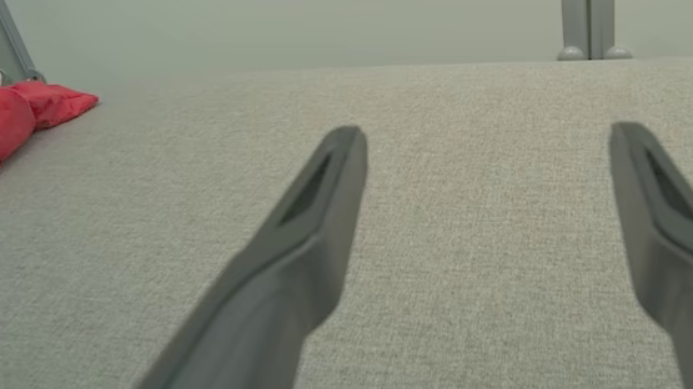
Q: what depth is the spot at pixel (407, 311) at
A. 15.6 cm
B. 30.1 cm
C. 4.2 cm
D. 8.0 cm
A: B
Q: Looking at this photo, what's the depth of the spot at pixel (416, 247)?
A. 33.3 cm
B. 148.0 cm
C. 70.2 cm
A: A
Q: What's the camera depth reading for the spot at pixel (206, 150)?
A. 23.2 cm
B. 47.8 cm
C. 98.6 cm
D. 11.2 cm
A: B
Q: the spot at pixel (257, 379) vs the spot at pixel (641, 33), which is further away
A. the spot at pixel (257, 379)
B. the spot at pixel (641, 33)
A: B
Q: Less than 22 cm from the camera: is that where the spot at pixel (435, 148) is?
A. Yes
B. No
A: B
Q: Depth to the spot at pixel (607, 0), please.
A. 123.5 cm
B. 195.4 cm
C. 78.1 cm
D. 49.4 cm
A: C
